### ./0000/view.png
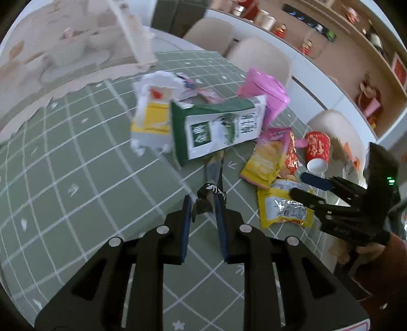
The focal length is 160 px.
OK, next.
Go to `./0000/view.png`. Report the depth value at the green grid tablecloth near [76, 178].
About 14.2 cm
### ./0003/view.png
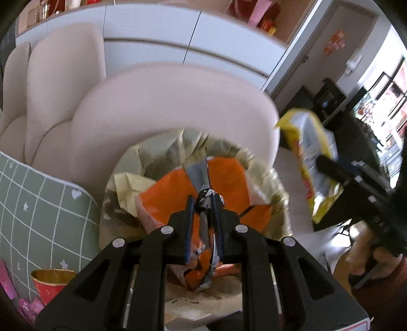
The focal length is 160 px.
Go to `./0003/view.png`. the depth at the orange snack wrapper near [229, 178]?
About 17.1 cm
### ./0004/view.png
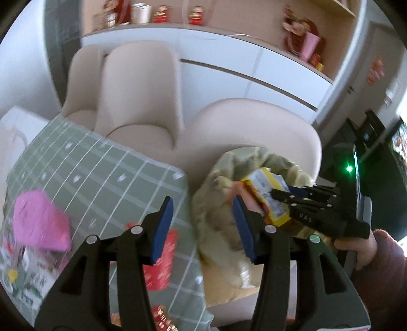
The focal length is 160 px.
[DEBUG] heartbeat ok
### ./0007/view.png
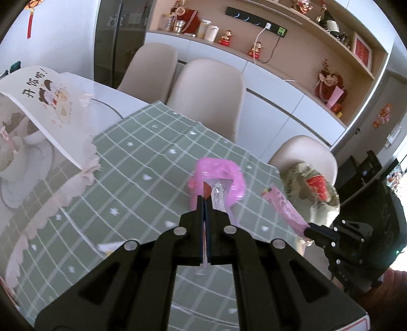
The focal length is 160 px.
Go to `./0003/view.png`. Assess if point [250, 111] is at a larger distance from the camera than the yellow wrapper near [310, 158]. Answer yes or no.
Yes
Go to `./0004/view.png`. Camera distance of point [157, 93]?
About 68.1 cm
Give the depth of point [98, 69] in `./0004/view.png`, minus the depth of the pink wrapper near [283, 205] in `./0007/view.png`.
40.4 cm
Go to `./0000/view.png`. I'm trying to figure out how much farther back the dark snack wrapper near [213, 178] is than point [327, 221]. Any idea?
About 7.8 cm
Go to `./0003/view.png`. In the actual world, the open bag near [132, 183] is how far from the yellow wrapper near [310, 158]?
About 17.7 cm
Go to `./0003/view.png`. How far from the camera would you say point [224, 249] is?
About 6.8 cm
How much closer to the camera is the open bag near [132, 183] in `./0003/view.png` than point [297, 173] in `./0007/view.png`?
27.7 cm
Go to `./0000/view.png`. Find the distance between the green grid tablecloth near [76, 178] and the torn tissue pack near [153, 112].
About 13.0 cm
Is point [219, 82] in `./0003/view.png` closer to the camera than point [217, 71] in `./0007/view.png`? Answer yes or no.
Yes
